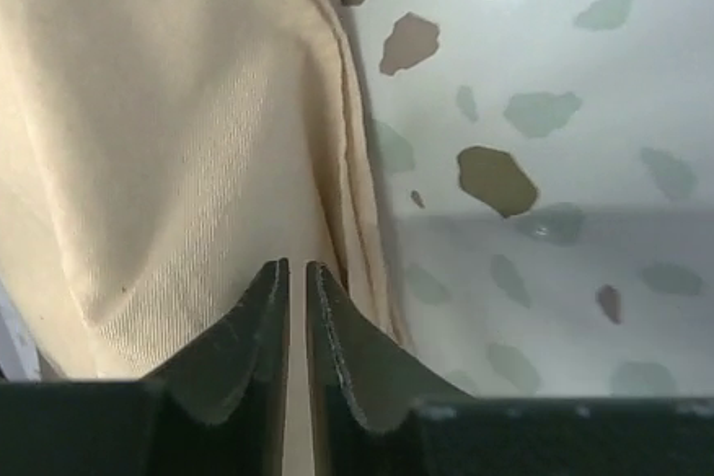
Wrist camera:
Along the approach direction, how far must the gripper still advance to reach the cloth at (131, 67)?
Close to 38 mm.

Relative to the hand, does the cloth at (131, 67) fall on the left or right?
The cloth at (131, 67)? left.

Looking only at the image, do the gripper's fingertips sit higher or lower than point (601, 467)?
In the image, the gripper's fingertips appear higher than point (601, 467).

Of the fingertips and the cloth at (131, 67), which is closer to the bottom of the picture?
The fingertips are closer to the bottom edge than the cloth at (131, 67).

